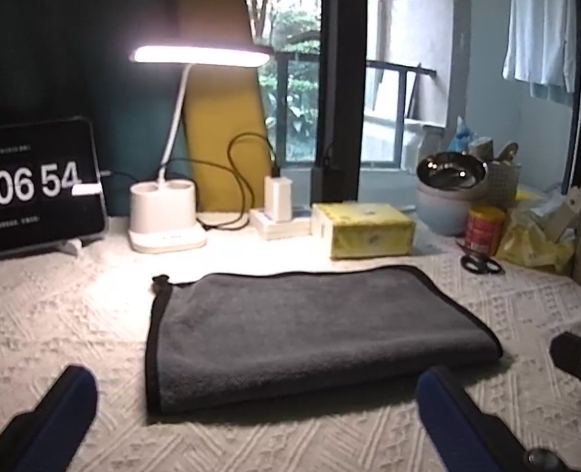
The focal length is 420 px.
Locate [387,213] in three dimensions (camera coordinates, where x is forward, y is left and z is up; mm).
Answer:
(560, -134, 32)

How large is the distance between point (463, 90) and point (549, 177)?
762 mm

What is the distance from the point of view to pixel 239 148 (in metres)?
0.602

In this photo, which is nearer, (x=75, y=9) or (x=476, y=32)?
(x=75, y=9)

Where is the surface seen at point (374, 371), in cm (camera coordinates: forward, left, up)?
(29.7, -6.5, -10.1)

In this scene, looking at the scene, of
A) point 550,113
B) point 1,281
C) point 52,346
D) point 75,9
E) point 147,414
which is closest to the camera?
point 147,414

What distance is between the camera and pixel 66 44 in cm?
48.3

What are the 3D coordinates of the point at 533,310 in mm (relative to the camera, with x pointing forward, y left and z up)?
(412, -282, -81)

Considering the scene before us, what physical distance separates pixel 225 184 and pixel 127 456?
0.463 m

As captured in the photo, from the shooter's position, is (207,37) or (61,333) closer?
(61,333)

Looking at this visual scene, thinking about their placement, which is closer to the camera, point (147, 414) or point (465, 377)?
point (147, 414)

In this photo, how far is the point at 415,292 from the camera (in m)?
0.430

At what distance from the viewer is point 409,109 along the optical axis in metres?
2.529

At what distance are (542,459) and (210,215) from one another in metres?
0.612

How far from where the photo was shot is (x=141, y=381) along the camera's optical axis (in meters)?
0.288

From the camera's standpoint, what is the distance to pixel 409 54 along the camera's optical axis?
2.538 metres

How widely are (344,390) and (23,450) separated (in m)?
0.262

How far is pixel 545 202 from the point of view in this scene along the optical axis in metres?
0.573

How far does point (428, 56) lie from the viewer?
7.800 feet

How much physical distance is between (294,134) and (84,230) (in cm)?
225.9

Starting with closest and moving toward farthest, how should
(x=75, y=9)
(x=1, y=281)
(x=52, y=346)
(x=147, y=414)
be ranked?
(x=147, y=414) → (x=52, y=346) → (x=1, y=281) → (x=75, y=9)

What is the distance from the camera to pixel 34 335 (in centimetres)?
31.7

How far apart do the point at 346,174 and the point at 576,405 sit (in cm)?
60.6
